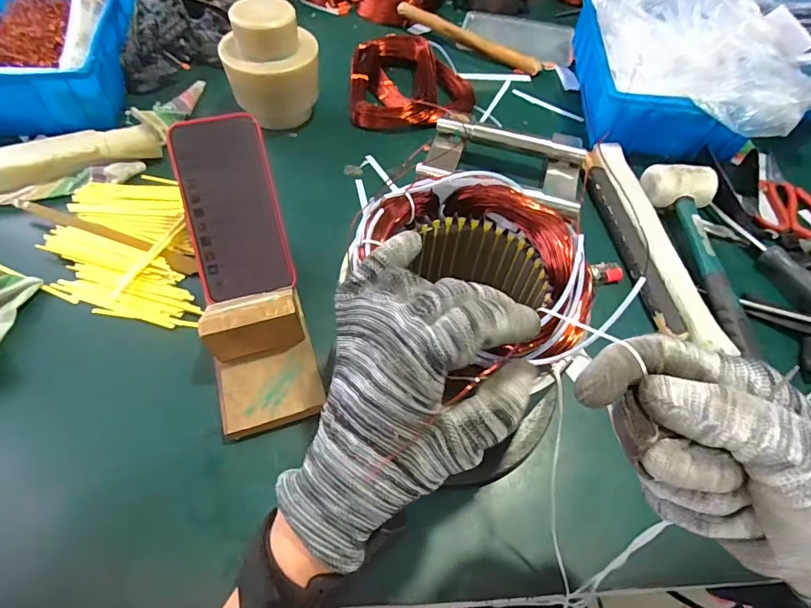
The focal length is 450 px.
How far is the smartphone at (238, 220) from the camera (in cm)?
41.4
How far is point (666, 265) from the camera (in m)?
0.49
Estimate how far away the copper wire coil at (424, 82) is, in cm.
63.2
